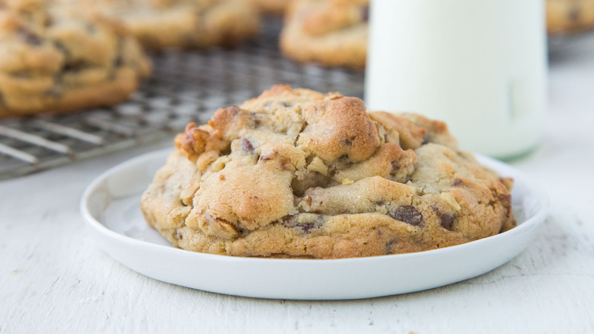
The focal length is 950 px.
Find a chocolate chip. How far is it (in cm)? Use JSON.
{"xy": [304, 224], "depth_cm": 27.5}
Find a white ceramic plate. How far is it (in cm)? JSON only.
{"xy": [290, 275], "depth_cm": 26.2}
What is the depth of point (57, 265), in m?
0.308
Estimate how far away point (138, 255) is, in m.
0.277
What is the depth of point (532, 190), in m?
0.320
